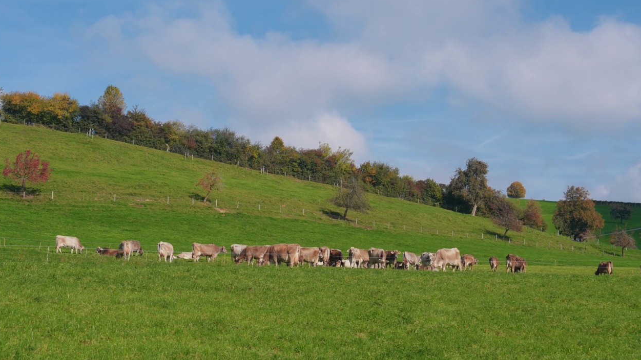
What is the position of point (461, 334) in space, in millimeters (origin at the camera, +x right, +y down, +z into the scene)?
(3858, 4217, 14415)

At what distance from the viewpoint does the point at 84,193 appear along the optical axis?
63.8 m

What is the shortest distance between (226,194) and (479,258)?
38478mm

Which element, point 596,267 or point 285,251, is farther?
point 596,267

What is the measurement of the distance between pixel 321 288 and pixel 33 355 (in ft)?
35.4

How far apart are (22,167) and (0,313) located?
2127 inches

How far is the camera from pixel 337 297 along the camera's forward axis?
718 inches

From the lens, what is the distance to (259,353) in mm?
12066

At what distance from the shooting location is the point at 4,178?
6439 cm

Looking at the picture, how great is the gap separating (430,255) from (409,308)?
70.5 feet

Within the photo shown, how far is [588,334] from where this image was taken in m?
15.0

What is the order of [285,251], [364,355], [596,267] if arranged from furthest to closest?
[596,267]
[285,251]
[364,355]

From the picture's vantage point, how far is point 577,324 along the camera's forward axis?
15.9 meters

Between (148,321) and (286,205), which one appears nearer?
(148,321)

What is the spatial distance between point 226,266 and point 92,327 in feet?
44.6

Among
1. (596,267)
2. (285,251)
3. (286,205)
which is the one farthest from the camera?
(286,205)

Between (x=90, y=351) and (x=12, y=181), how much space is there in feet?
200

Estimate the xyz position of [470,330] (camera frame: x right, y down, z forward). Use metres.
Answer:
(4.21, 4.23, 14.81)

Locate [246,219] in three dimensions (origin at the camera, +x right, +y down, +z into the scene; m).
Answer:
(-9.02, 4.77, 64.19)

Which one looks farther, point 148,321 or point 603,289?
point 603,289

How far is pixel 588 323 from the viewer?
1610 centimetres

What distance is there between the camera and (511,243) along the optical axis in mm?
78726

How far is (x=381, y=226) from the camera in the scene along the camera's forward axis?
248 feet
